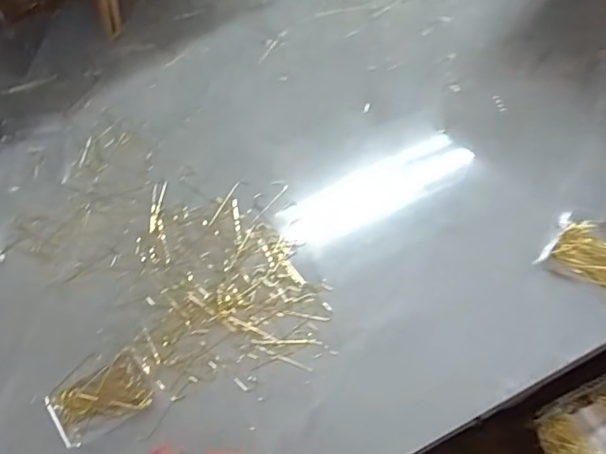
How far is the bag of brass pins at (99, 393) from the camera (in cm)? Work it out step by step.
Edges: (55, 425), (146, 373)
True size ≈ 8.5 cm
Size in the image = √((146 − 55)² + (425 − 373)²) = 105 px
Focal length ≈ 490 px
Depth = focal length × true size / size in the image = 490 × 8.5 / 105 = 39.7 cm
